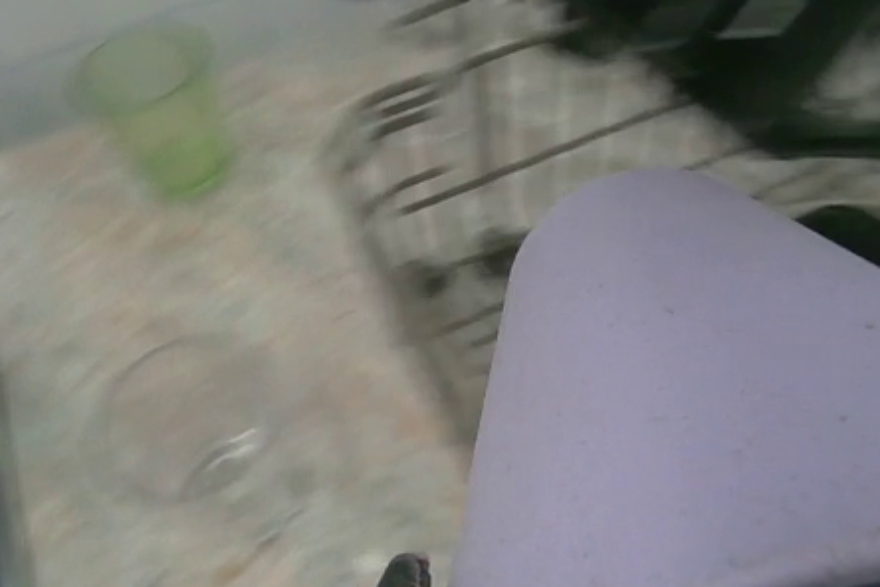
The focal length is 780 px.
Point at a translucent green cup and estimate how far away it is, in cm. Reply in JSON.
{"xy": [145, 80], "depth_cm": 49.4}
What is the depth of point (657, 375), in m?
0.084
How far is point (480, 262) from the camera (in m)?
0.490
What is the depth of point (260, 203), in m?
0.540
